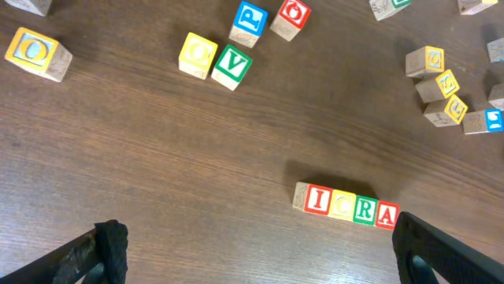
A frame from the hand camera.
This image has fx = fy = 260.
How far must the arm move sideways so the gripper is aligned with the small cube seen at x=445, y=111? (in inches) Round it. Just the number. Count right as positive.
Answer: 10
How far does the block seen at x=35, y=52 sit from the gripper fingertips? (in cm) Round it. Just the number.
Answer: 24
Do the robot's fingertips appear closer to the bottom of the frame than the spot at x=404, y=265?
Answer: no
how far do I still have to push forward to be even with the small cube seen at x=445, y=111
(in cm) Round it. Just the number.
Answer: 24
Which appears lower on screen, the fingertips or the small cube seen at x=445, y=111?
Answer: the fingertips
